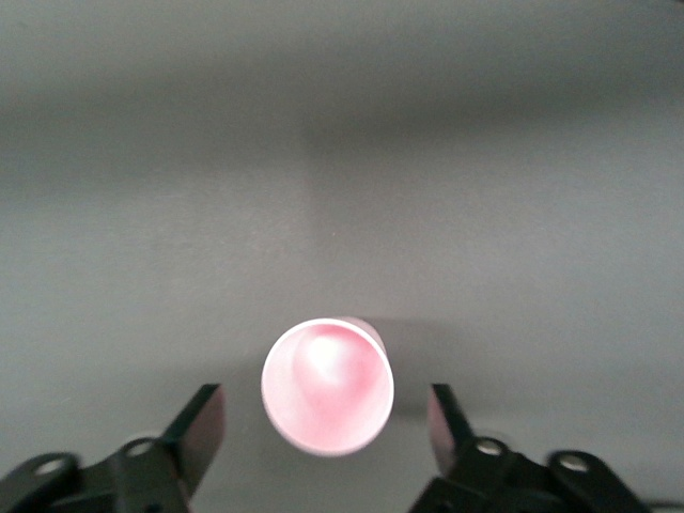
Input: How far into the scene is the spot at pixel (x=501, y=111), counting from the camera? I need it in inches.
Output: 12.0 inches.
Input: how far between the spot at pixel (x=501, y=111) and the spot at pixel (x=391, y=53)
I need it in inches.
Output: 3.7 inches.
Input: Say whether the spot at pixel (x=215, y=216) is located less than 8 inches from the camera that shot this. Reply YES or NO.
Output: NO.
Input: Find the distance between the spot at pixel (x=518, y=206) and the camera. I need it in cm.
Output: 30.1 centimetres.
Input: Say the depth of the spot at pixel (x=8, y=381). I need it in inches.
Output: 14.2 inches.
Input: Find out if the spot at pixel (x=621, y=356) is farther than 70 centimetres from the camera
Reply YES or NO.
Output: NO.
